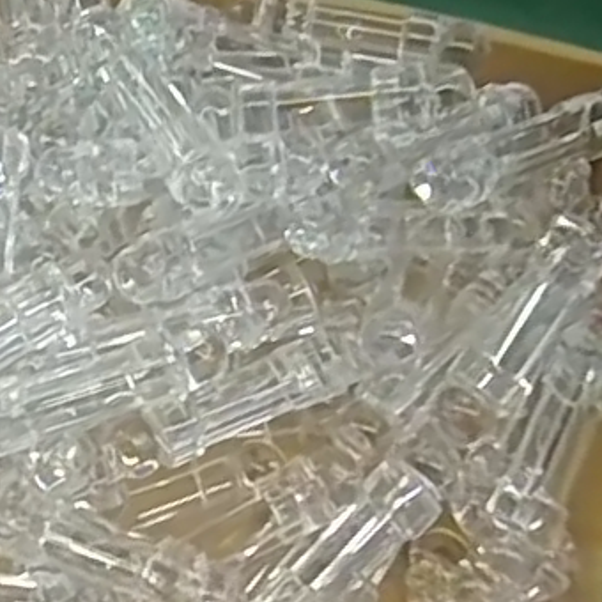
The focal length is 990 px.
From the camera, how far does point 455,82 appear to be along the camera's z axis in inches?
13.37

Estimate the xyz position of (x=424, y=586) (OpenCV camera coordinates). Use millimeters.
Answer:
(40, 95, 350)

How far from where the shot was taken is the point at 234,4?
1.207ft

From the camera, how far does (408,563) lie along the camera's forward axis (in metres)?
0.353

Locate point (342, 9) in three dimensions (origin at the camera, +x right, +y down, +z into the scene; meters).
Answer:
(0.015, -0.109, 0.364)

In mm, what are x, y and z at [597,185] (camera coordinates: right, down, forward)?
(113, -46, 396)

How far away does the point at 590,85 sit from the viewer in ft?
1.232

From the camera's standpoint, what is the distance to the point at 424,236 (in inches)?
14.88

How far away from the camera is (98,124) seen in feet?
1.121

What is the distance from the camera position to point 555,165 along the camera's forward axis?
0.384 metres

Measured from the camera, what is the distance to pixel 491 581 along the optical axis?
34.0cm

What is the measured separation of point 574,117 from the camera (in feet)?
1.226
